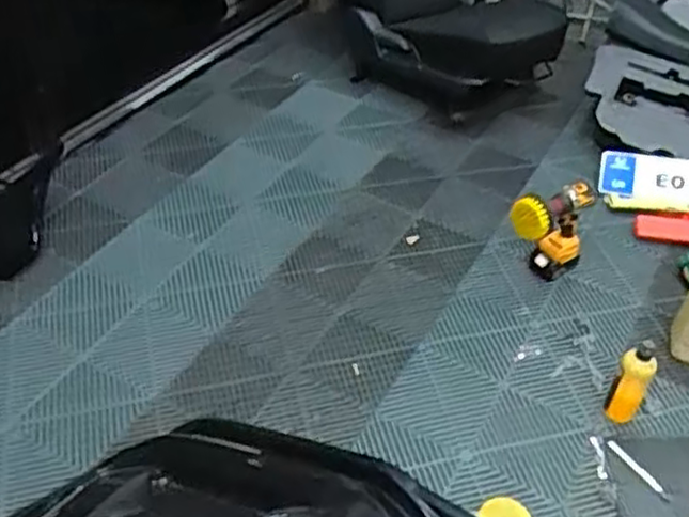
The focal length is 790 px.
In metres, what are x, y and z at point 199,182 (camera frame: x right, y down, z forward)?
(-0.381, -0.201, 2.084)

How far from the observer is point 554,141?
2.271m

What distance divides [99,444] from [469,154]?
1237 mm

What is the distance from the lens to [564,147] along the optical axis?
2245 millimetres

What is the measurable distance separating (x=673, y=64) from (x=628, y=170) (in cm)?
37.8

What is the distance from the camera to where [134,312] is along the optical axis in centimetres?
176.2

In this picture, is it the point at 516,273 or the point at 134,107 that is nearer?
the point at 516,273

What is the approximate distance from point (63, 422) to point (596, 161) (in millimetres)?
1532

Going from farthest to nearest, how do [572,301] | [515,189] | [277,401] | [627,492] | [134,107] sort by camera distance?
1. [134,107]
2. [515,189]
3. [572,301]
4. [277,401]
5. [627,492]

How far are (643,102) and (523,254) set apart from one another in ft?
2.190

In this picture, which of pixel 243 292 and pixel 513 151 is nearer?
pixel 243 292

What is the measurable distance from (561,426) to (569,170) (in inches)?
34.48

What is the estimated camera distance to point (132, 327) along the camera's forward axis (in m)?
1.731

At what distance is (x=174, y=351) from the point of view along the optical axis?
66.38 inches

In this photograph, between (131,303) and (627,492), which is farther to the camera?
(131,303)

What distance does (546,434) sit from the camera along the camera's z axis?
1.565 meters

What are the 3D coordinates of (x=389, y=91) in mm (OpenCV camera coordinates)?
(137, -509, 2389)

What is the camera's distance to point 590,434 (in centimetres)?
155.6

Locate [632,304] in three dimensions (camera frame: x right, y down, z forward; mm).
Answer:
(665, 107, 1813)

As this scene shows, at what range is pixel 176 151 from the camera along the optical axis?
215.8cm

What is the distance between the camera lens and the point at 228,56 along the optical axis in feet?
8.948

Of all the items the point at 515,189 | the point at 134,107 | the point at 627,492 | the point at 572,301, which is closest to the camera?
the point at 627,492

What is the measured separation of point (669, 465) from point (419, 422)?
0.480 meters
